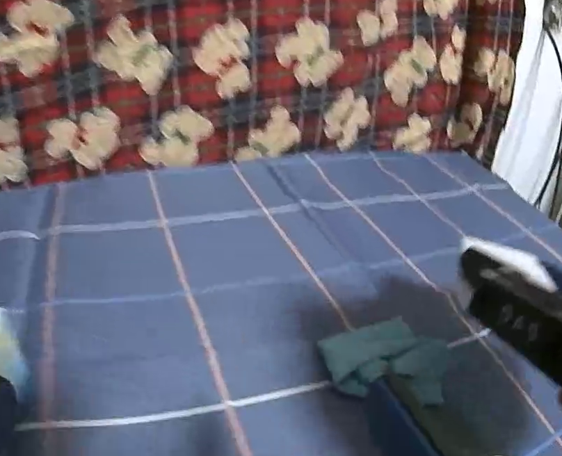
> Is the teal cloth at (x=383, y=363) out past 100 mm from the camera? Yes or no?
yes
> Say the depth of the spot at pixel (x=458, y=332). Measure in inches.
~10.7 in
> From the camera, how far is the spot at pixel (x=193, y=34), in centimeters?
~37.9 cm
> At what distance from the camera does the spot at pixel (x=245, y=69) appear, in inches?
~16.6 in
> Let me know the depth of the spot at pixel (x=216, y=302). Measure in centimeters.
~26.6 cm
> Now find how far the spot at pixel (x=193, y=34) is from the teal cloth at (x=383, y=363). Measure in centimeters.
~33.6 cm
